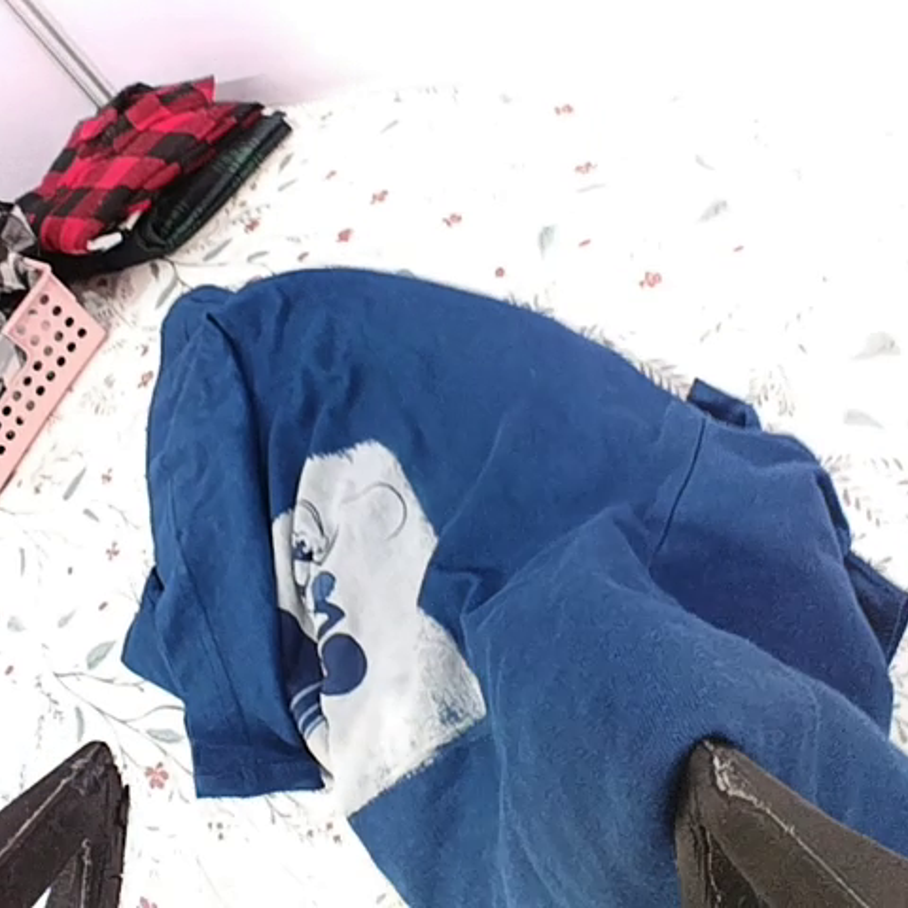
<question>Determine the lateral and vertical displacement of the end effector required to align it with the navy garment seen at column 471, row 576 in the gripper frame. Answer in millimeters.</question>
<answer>The gripper should go 28 mm to the right and 47 mm down.</answer>
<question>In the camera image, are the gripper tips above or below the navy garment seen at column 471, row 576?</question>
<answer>In the camera image, the gripper tips are below the navy garment seen at column 471, row 576.</answer>
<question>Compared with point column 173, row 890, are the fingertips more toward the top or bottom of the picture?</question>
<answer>The fingertips are closer to the top edge than point column 173, row 890.</answer>
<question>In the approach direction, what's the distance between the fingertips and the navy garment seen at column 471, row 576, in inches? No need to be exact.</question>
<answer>Around 5 in to go.</answer>
